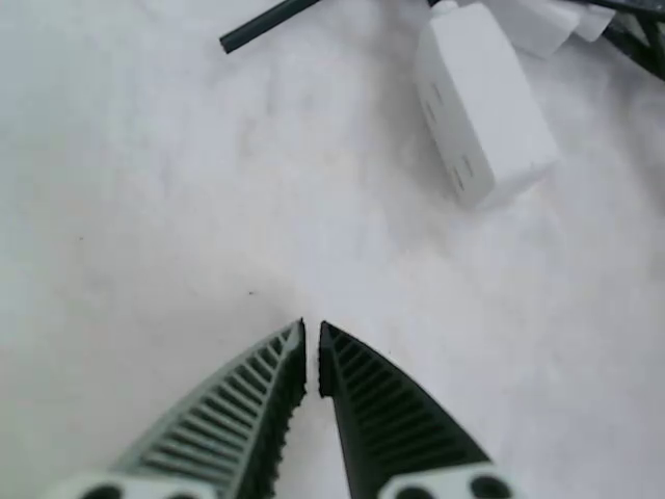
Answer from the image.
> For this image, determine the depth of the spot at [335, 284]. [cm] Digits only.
16.7
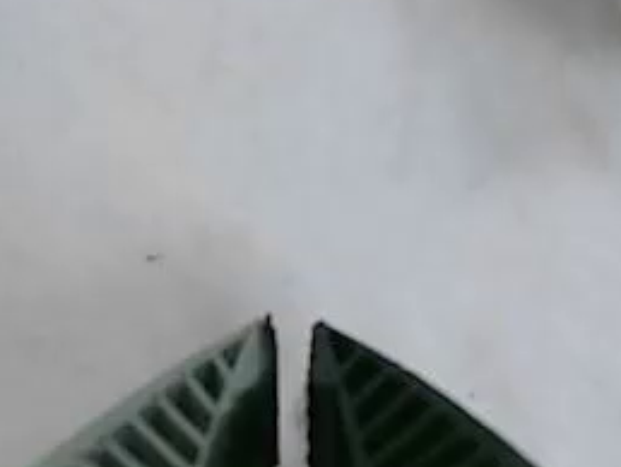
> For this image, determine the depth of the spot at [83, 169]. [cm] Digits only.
15.9
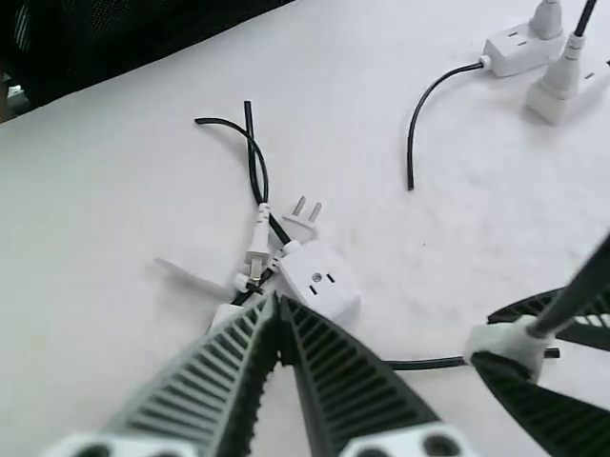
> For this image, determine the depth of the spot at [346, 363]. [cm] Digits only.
9.9
